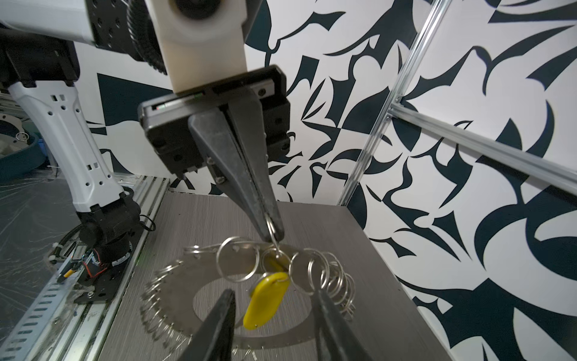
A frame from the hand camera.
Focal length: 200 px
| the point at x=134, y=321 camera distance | 370 mm |
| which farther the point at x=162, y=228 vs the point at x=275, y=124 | the point at x=162, y=228 |
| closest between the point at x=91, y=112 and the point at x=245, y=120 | the point at x=245, y=120 |
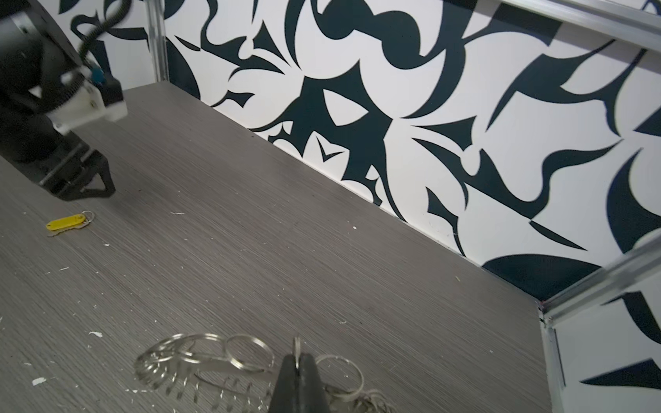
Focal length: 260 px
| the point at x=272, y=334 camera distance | 363 mm |
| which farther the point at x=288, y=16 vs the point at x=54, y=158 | the point at x=288, y=16 |
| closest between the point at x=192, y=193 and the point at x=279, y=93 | the point at x=192, y=193 |
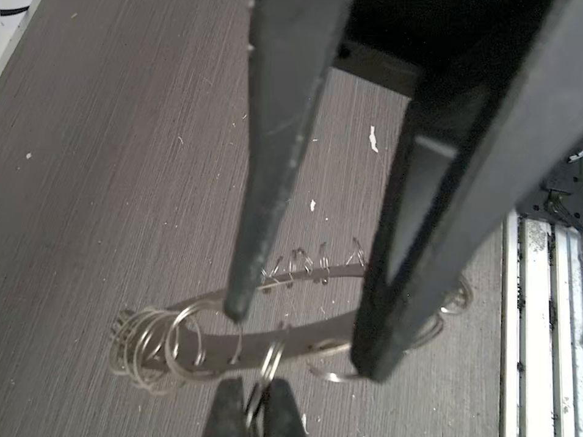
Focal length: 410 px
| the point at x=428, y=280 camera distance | 81 mm |
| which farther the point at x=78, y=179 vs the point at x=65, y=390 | the point at x=78, y=179 |
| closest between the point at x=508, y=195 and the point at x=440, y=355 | the point at x=508, y=195 |
